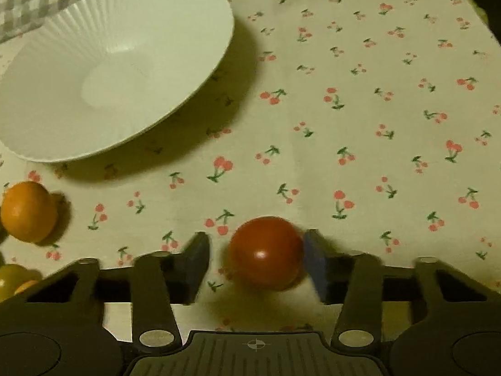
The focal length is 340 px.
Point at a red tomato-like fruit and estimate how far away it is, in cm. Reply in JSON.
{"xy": [266, 252], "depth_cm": 13.4}
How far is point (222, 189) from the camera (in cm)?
19.9
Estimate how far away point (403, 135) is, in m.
0.21
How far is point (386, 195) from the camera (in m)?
0.19
